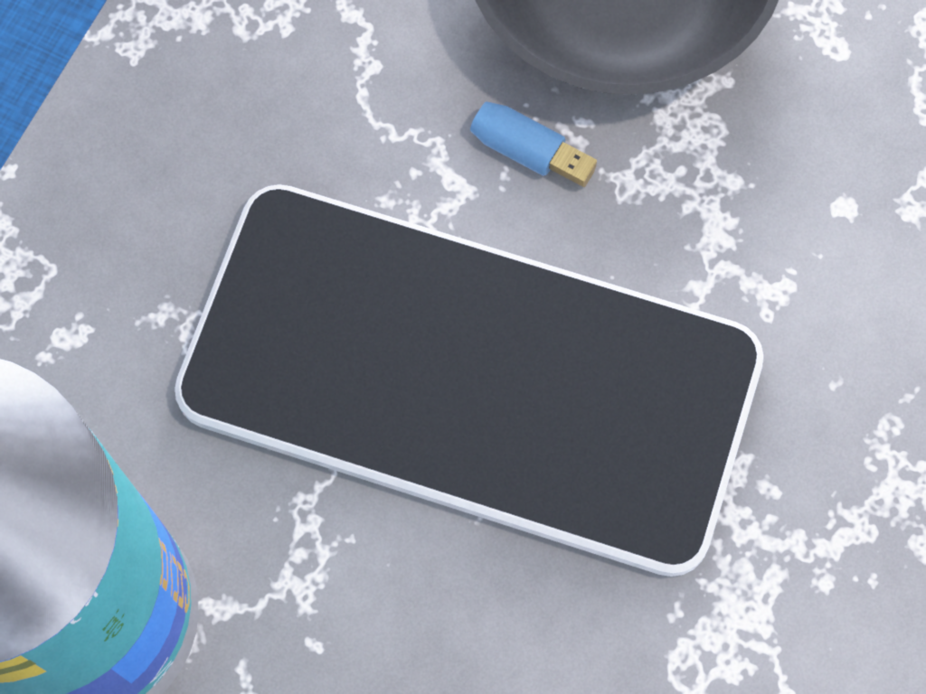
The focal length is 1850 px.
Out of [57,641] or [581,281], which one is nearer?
[57,641]

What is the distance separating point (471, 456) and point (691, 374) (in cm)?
6.8

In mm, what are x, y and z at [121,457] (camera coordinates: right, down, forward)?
(-98, 32, 534)

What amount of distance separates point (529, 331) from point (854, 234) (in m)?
0.103

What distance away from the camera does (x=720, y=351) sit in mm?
534

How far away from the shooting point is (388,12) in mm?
577

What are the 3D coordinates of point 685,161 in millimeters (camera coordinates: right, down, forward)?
(67, -56, 561)

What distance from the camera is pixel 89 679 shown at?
44.9cm

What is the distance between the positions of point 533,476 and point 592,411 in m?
0.026

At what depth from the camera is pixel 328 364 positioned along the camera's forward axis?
0.534m

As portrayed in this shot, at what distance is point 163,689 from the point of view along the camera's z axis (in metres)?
0.511

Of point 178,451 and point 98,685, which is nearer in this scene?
point 98,685

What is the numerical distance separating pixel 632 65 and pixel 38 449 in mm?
260

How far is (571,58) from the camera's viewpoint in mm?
563

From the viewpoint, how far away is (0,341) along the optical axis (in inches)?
21.48

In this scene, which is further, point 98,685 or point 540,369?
point 540,369

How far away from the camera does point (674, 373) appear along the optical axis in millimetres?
532
